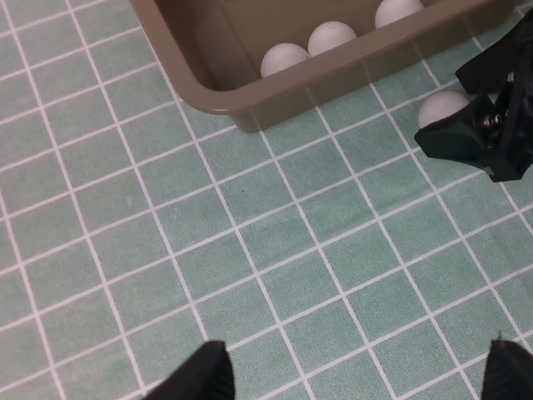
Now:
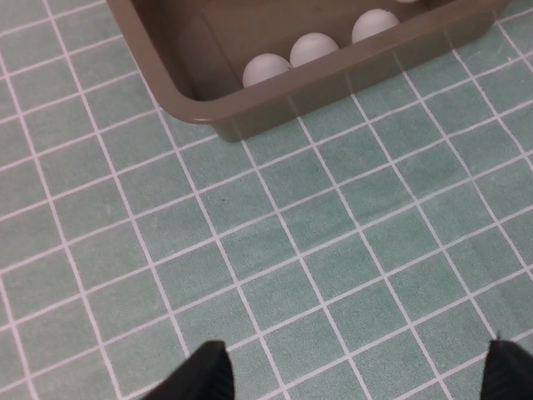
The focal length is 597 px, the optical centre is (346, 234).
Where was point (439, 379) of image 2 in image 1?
[459, 369]
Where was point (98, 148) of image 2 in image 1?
[118, 140]
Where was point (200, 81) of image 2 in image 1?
[219, 71]
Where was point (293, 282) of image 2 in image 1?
[312, 273]
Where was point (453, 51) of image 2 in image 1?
[473, 38]
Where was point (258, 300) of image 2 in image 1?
[277, 291]
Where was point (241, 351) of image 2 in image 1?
[261, 341]
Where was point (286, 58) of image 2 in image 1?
[304, 47]
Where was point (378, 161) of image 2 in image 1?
[397, 150]
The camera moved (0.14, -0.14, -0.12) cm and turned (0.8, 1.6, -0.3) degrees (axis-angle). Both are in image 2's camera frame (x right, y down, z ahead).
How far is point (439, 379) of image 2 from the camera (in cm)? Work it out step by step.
Same point in image 1: (459, 369)
Lens distortion: small
With the camera's turn undone = (459, 369) rotated by (-0.8, -1.6, 0.3) degrees = (441, 378)
Disparity in x = 441 - 439 = 2 px, too small to triangulate
Depth ≈ 39.7 cm
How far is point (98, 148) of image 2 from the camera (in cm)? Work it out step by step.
Same point in image 1: (118, 140)
Lens distortion: small
With the camera's turn undone = (118, 140) rotated by (-0.8, -1.6, 0.3) degrees = (100, 146)
Disparity in x = 100 - 98 = 2 px, too small to triangulate
Depth ≈ 44.9 cm
